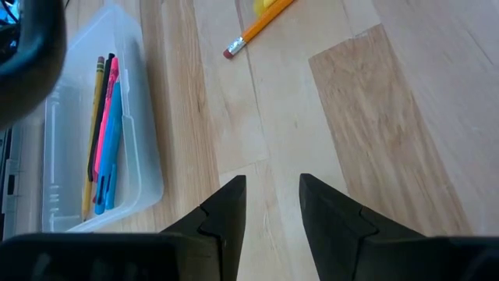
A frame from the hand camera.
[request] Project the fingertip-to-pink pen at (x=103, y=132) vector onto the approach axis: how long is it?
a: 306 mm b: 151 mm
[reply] b: 151 mm
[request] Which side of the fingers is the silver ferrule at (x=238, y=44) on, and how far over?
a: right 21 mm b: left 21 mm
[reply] b: left 21 mm
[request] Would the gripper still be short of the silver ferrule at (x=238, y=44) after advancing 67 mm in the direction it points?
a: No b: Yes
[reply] b: Yes
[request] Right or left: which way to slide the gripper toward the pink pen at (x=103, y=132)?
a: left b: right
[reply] a: left
